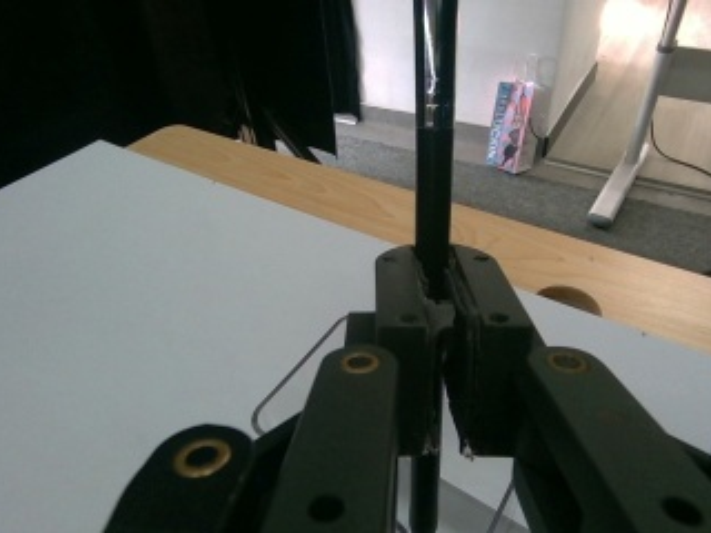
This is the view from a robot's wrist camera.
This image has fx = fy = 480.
| point (94, 431) range from camera | 29.1cm |
| point (572, 172) camera range | 164.0cm |
| camera range to point (52, 121) | 119.6cm |
| camera-to-point (223, 343) distance | 33.2cm |
| sensor-to-point (298, 123) distance | 150.6cm |
| measured depth of point (114, 471) | 27.1cm |
| point (112, 429) depth | 29.1cm |
